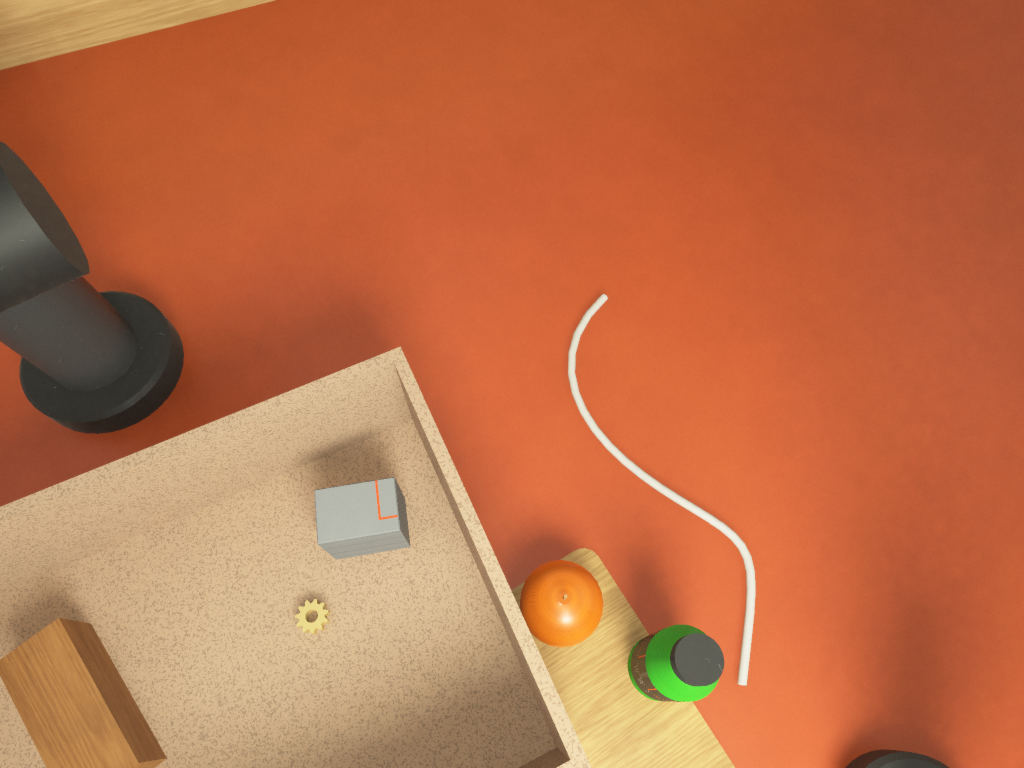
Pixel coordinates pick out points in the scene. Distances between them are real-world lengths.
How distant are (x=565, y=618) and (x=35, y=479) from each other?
0.459 metres

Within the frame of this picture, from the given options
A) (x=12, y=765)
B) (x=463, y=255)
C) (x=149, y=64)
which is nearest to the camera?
(x=12, y=765)

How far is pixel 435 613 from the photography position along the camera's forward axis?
1.808 feet

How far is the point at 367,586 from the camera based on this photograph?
1.834 ft

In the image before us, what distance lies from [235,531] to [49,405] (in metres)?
0.189

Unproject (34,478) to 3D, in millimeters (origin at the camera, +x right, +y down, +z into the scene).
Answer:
(-404, 80, 597)

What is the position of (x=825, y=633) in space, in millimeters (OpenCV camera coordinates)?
(246, 196, 553)

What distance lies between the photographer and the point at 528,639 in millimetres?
434

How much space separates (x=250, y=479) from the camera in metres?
0.576

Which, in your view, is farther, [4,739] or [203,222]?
[203,222]

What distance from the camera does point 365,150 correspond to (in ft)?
2.446

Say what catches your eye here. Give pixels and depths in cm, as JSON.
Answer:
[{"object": "bottle", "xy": [676, 664], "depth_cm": 42.5}, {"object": "box", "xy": [361, 518], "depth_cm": 51.7}]

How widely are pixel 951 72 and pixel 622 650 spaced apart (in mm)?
742

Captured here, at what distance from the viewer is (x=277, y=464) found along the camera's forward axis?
1.882ft

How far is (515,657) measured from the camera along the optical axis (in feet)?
1.767

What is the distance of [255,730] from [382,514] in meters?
0.183

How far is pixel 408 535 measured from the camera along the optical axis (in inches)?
22.37

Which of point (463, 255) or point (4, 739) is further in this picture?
point (463, 255)
